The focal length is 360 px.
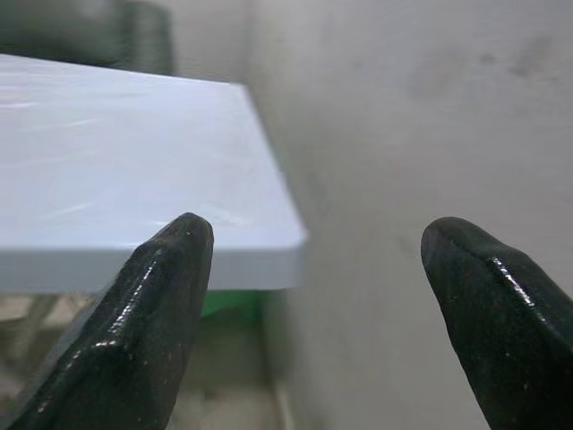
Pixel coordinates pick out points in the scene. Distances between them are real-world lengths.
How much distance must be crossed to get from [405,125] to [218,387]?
0.819 m

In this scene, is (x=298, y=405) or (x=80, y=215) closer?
(x=80, y=215)

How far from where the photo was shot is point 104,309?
0.198 ft

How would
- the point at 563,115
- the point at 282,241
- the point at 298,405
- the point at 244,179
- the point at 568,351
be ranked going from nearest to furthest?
1. the point at 568,351
2. the point at 563,115
3. the point at 282,241
4. the point at 244,179
5. the point at 298,405

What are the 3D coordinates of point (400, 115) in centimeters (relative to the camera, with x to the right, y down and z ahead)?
(12.7, -10.4, 39.8)

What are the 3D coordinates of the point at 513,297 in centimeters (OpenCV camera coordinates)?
(4.1, 1.6, 6.5)

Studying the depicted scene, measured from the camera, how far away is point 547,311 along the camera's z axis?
0.061 meters

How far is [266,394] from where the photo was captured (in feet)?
3.042

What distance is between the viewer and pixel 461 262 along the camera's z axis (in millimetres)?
81

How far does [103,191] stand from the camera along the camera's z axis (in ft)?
1.077

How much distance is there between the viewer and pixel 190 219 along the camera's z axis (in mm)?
95

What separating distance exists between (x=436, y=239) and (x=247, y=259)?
19.2cm

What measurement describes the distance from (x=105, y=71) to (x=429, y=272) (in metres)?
0.906

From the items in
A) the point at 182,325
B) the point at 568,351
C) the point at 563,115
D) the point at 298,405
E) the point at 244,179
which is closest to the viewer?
the point at 568,351

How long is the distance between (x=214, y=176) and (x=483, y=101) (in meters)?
0.259

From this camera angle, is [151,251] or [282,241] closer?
[151,251]

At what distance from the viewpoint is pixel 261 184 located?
387 millimetres

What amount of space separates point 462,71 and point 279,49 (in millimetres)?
814

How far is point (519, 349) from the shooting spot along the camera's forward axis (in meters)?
0.063

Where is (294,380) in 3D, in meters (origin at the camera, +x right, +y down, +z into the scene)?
(0.019, 0.376, 0.797)

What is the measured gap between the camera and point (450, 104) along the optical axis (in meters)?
0.315

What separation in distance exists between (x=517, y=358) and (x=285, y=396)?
0.882m
